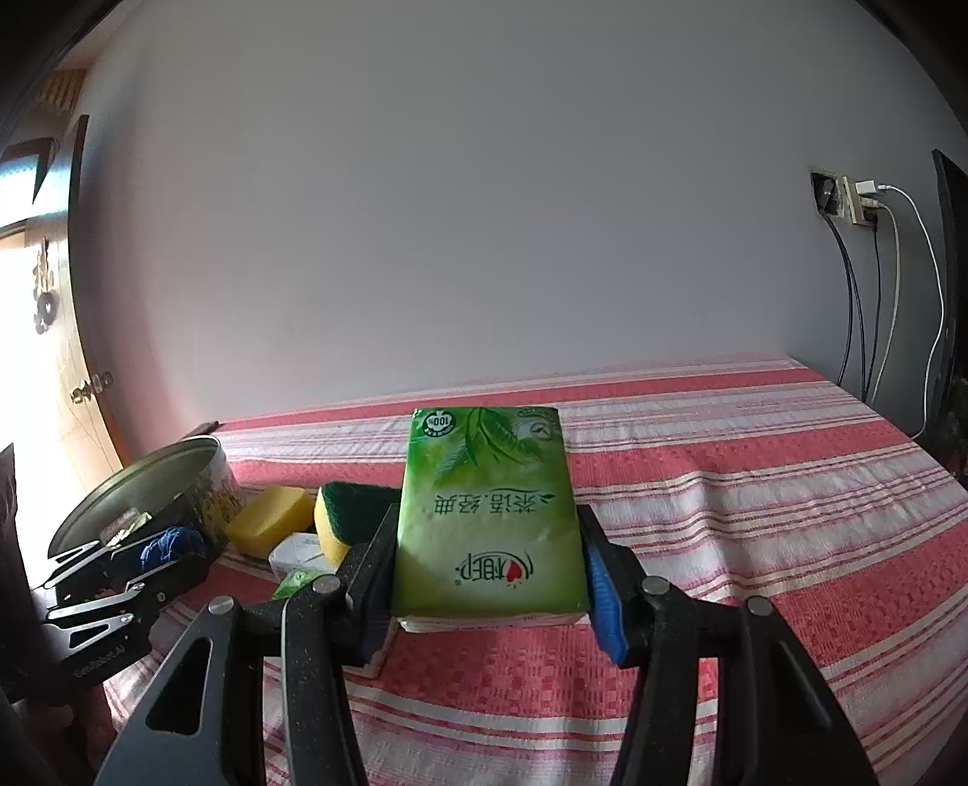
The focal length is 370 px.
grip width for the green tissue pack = 1.9 inches
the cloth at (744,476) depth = 8.9 inches
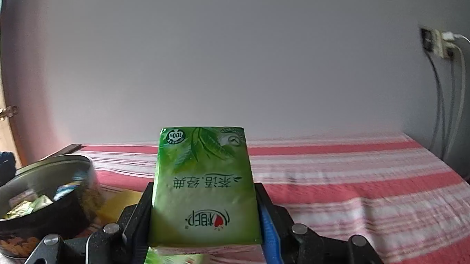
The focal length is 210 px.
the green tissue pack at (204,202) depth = 3.7 inches
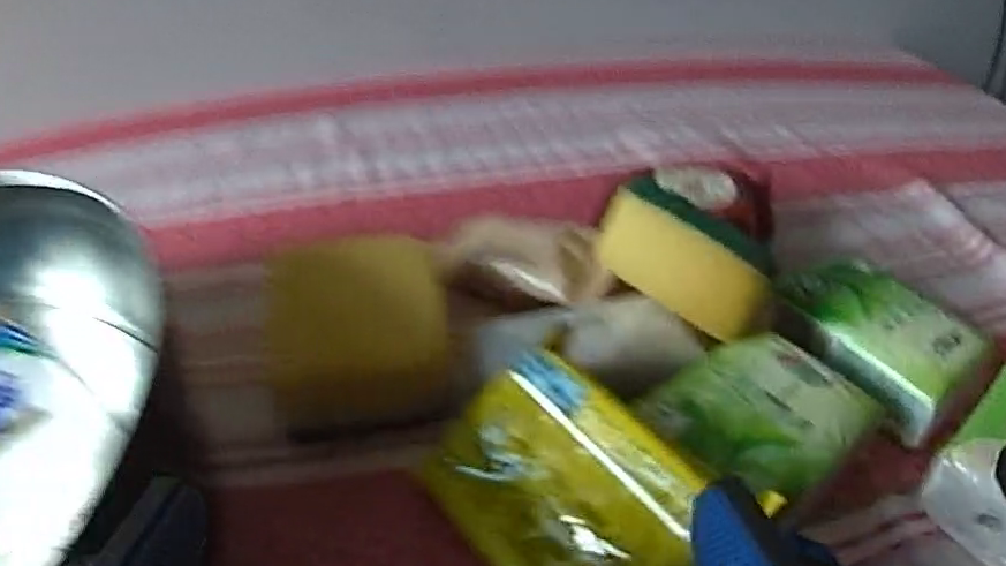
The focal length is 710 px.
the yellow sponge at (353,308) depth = 8.5 inches
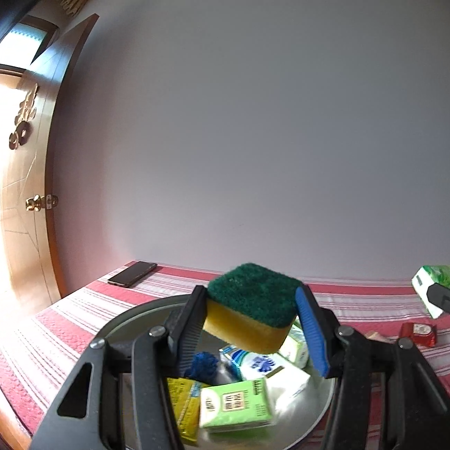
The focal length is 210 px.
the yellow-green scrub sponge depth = 4.1 inches
